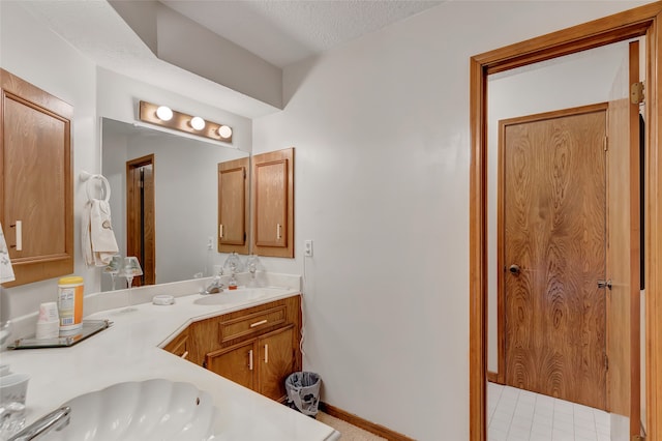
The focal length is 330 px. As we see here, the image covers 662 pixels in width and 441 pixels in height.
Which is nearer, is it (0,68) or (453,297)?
(0,68)

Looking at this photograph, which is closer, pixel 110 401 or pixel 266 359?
pixel 110 401

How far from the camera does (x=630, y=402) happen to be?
57.5 inches

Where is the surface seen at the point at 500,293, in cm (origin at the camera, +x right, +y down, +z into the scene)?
(137, 59, 268)

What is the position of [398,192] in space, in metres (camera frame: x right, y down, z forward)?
(0.41, -0.17, 1.98)

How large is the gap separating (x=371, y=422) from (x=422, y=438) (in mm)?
326

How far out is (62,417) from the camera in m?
0.73

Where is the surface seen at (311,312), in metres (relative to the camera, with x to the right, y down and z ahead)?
(-0.14, 0.67, 2.40)

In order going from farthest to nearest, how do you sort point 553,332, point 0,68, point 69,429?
point 553,332
point 0,68
point 69,429

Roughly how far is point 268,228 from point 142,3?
62.1 inches

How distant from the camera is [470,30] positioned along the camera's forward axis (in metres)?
1.74

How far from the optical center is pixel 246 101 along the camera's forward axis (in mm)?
2398

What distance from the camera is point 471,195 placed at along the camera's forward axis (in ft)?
5.60

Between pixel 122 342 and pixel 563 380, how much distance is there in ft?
9.44

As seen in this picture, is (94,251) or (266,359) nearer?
(94,251)

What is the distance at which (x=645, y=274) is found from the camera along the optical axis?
1.36 m

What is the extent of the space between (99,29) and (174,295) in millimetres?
1562

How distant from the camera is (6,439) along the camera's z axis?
671mm

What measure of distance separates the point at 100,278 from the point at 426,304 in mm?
1817

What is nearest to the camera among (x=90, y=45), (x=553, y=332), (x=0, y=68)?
(x=0, y=68)

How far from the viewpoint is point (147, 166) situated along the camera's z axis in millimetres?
2131

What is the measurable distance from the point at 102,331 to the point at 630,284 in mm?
2329

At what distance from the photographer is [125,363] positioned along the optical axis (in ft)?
3.55
